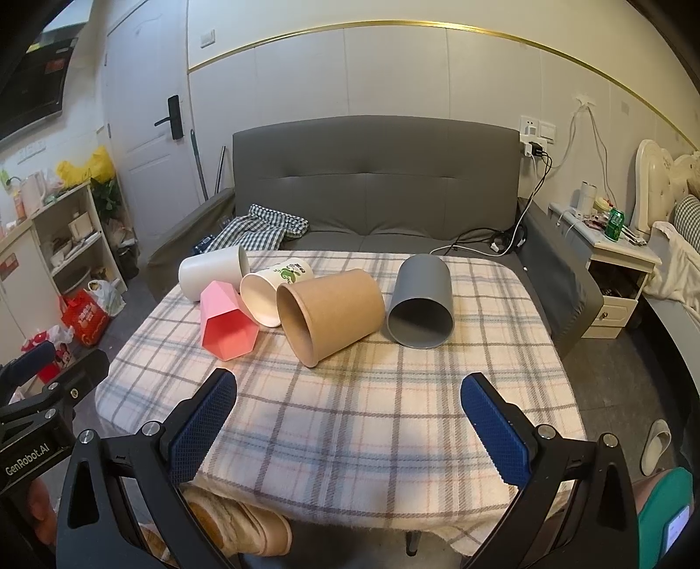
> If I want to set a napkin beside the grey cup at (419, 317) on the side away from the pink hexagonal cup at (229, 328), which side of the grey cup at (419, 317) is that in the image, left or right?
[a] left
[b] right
b
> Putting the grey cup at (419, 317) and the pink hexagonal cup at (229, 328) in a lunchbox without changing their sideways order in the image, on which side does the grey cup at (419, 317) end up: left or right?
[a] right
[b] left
a
